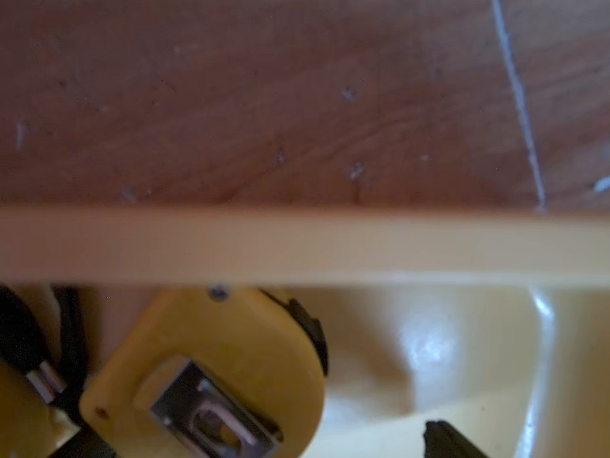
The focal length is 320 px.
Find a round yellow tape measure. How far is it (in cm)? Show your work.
Pixel: (278, 376)
Edge pixels: (134, 326), (301, 453)
Size in the image = sqrt((301 - 134)**2 + (453 - 326)**2) = 210 px
Real size ~ 5.4 cm
Distance = focal length * real size / size in the image = 320 * 5.4 / 210 = 8.2 cm
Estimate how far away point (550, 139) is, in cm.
8.6
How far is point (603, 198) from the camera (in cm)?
9.0
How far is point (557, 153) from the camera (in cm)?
8.7
